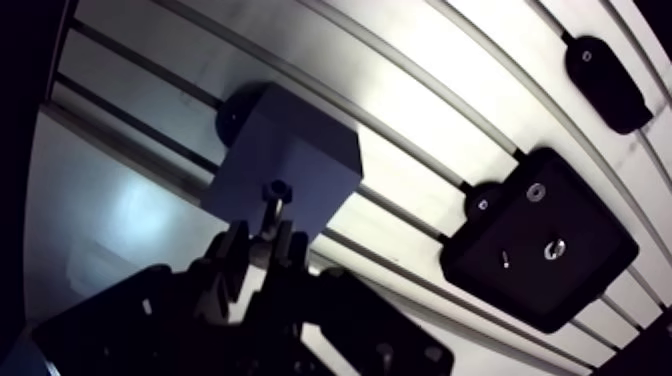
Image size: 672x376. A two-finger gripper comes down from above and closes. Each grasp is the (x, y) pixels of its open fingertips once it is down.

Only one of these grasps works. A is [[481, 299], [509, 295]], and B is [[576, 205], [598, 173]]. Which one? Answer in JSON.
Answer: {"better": "B", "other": "slips"}

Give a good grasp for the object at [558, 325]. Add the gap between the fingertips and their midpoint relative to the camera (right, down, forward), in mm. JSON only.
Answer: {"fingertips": [[584, 210], [605, 187]], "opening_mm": 30, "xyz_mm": [249, 1, 301]}

